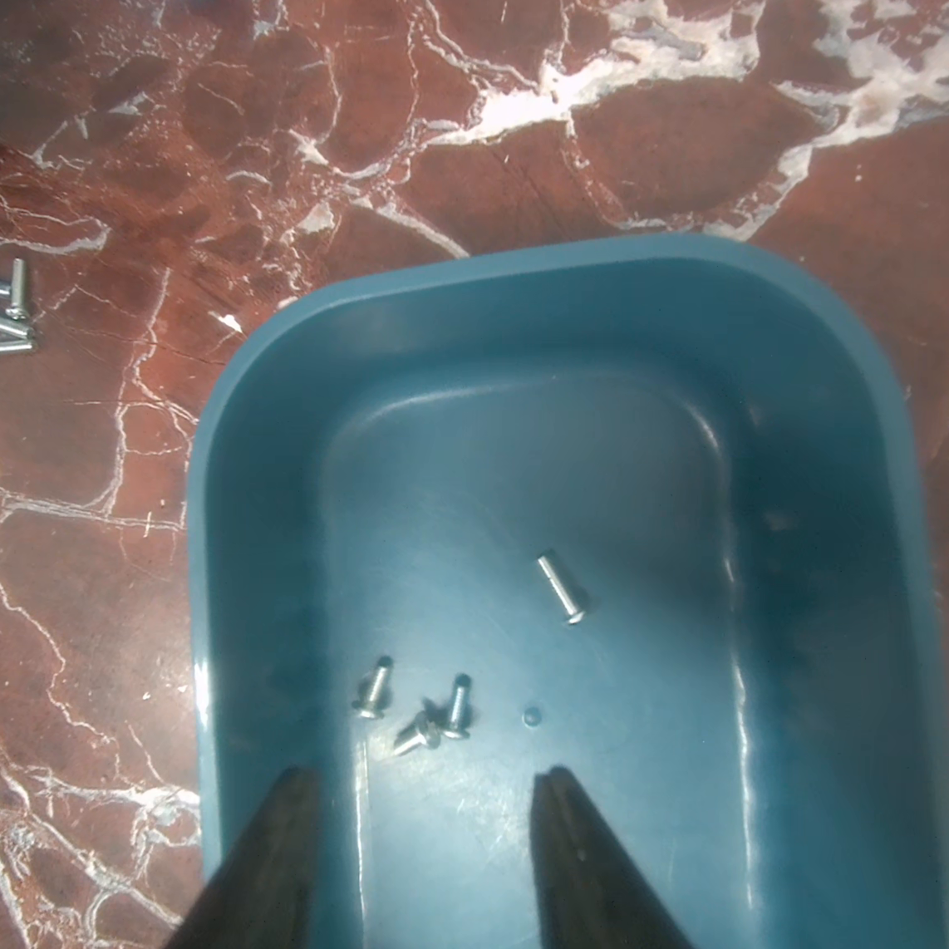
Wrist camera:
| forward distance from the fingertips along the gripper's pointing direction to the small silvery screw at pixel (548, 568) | 3.7 inches |
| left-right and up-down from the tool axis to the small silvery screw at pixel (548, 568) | 1.6 inches to the right and 0.8 inches down |
